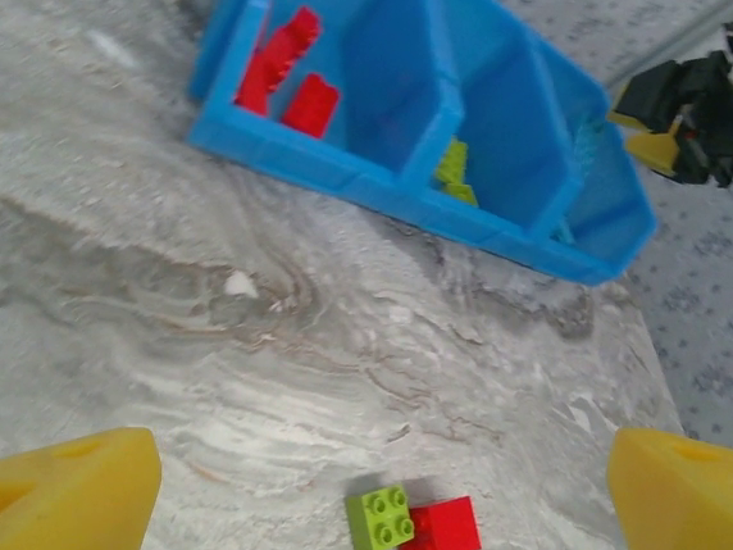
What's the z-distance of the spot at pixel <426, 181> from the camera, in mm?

373mm

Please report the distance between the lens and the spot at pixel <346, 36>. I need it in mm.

489mm

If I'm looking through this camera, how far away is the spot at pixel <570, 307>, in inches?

22in

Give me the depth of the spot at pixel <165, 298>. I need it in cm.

29cm

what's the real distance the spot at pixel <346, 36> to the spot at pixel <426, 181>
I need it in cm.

21cm

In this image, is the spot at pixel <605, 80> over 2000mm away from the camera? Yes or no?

no

